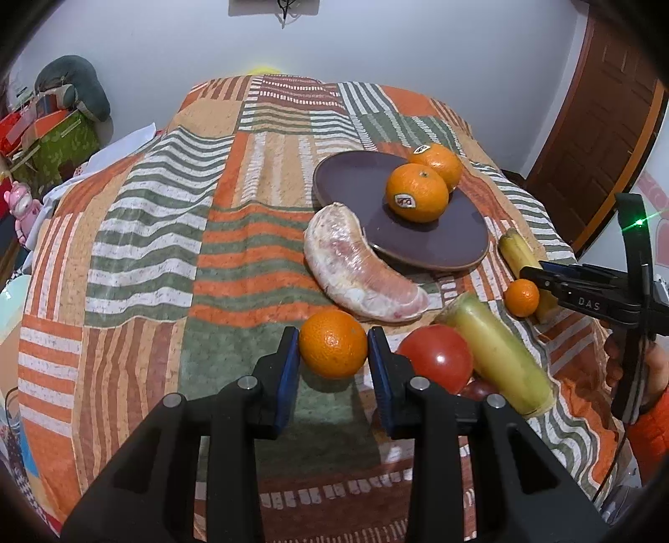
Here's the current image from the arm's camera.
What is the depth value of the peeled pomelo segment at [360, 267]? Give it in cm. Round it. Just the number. 18
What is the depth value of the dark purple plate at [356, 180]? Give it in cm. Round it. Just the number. 27
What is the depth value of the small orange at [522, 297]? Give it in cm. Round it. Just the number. 19
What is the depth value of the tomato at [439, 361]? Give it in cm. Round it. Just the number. 12
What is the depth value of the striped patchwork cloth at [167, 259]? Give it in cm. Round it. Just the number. 17
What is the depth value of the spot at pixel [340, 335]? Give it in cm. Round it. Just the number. 11
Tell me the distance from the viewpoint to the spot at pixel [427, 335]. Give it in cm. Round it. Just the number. 13
